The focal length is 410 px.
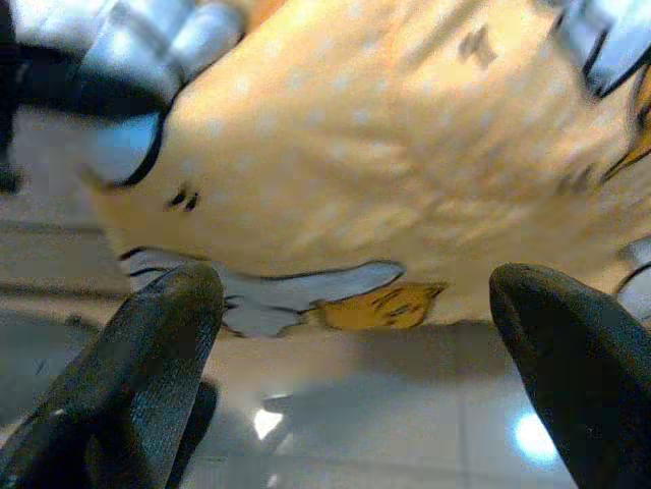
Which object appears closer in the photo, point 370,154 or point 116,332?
point 116,332

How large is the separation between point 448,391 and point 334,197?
514 mm

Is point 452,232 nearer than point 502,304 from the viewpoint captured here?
No

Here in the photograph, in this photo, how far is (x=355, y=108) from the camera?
0.856 ft

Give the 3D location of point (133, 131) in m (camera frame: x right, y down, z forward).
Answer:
(-0.106, -0.059, 0.228)

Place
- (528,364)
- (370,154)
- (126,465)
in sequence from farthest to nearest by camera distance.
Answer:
(370,154)
(528,364)
(126,465)

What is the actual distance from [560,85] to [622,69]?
0.041 m

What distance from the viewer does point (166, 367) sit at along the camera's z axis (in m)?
0.070

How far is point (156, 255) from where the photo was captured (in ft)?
1.037

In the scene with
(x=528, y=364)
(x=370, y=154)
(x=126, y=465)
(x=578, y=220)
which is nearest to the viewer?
(x=126, y=465)

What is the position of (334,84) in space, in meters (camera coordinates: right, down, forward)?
(0.005, -0.095, 0.253)

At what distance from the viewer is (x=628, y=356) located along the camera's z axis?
0.201 feet

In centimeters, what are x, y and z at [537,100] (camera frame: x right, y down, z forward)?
(14.6, -9.6, 28.6)

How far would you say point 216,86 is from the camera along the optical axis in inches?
9.39

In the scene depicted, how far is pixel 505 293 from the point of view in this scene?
0.314ft

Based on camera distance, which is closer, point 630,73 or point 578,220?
point 630,73

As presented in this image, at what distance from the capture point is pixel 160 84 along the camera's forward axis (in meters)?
0.227

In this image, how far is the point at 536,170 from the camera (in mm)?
312

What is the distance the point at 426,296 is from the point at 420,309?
22 millimetres

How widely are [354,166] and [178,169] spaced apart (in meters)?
0.114

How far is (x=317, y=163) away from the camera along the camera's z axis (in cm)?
27.3

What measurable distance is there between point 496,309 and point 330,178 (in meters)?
0.197

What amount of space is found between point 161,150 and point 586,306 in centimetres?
22.7
